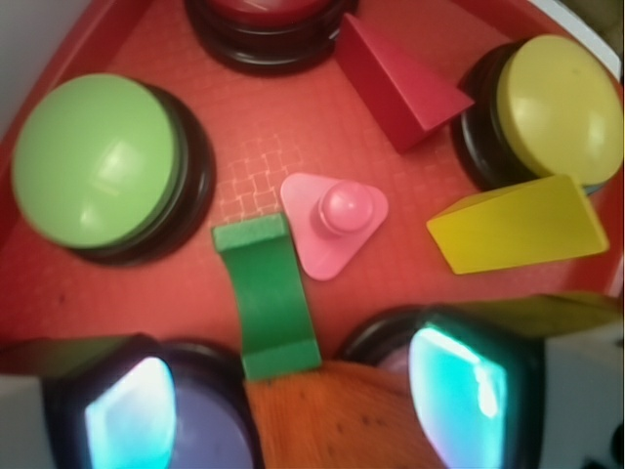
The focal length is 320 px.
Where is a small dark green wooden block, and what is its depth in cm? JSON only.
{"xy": [269, 298], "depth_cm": 13.9}
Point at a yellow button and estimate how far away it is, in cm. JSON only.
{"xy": [557, 103], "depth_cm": 12.3}
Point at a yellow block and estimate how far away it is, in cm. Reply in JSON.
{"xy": [518, 230], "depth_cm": 12.0}
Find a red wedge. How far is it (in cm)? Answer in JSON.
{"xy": [395, 73], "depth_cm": 12.9}
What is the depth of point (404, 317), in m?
0.14
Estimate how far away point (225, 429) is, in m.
0.12
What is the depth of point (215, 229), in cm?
12.5
